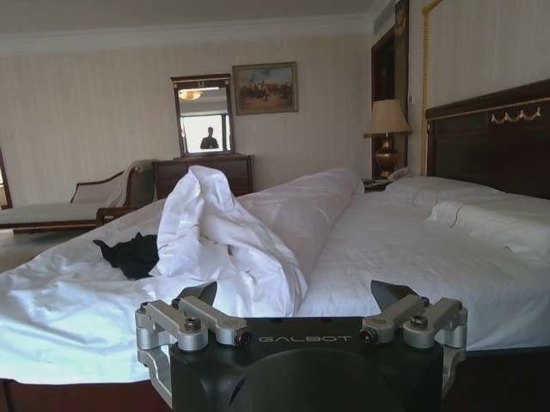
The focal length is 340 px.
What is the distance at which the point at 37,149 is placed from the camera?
173.72 inches

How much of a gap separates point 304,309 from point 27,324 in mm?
713

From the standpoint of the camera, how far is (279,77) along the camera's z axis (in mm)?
4265

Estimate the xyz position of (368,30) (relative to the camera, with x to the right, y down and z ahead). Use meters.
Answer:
(1.135, -2.240, 4.179)

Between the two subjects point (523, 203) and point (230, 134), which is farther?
point (230, 134)

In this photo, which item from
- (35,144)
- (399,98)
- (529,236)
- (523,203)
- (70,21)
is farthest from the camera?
(35,144)

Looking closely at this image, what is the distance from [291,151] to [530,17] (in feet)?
9.845

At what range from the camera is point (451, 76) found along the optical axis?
239.4 centimetres

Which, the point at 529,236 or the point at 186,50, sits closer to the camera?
the point at 529,236

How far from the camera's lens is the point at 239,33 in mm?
4169

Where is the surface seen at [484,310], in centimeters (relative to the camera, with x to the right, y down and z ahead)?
(57.1, 27.4, 92.6)

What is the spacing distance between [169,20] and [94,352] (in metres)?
4.098

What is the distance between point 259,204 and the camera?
4.462 feet

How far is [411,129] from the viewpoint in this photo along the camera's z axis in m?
3.047

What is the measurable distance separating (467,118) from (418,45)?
3.628ft

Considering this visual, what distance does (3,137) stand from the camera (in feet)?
14.367

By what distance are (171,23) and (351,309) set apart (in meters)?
4.273

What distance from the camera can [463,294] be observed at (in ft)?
3.039

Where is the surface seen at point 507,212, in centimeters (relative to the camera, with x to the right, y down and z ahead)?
(86.8, 0.6, 126.7)

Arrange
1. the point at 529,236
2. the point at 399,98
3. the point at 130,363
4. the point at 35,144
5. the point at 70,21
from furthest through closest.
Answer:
1. the point at 35,144
2. the point at 70,21
3. the point at 399,98
4. the point at 529,236
5. the point at 130,363

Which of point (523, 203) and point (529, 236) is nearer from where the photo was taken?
point (529, 236)

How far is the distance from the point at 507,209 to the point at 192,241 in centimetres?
118.5

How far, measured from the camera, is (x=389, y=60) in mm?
3898
